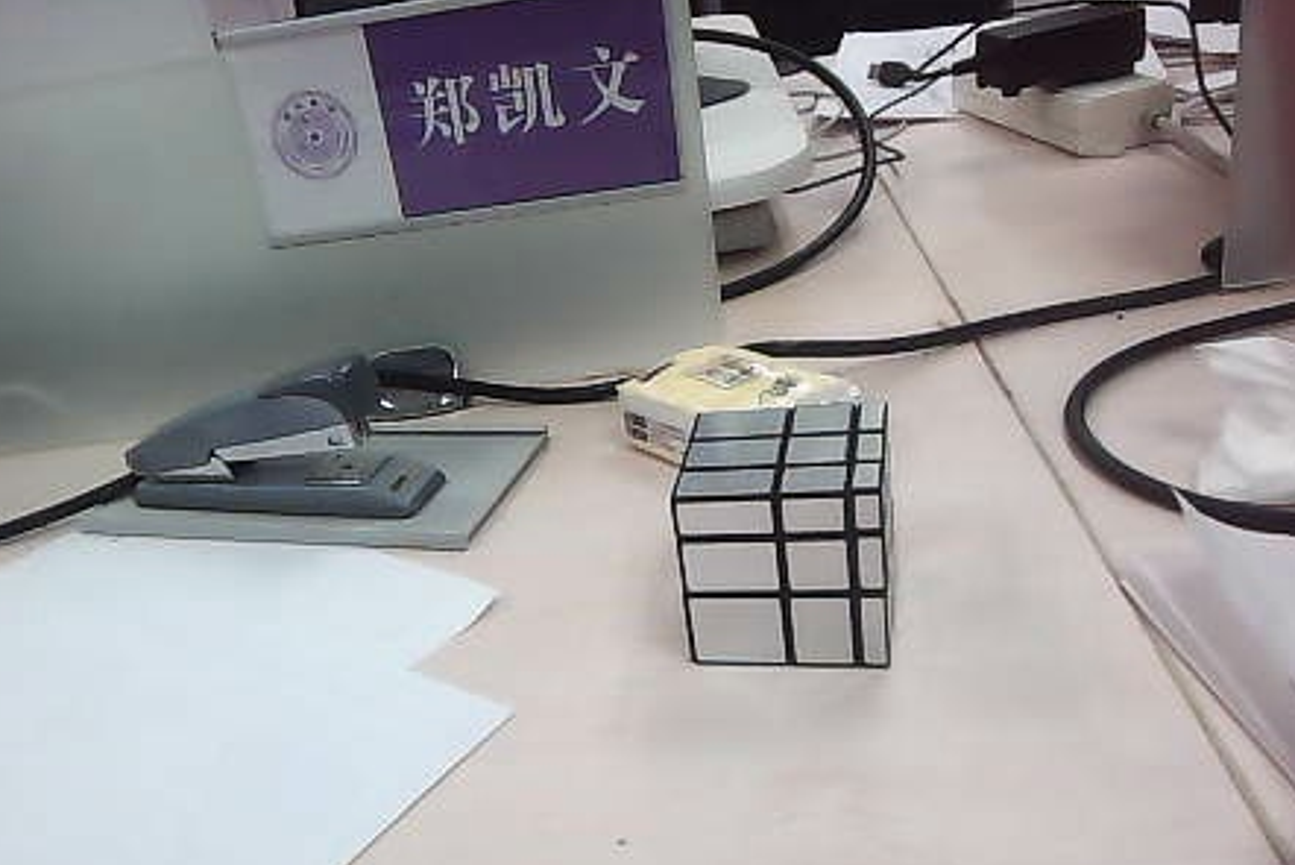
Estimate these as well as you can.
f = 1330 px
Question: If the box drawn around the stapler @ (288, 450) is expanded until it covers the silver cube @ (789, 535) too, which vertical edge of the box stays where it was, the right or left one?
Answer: Left.

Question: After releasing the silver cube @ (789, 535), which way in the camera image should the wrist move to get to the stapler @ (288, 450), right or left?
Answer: Left.

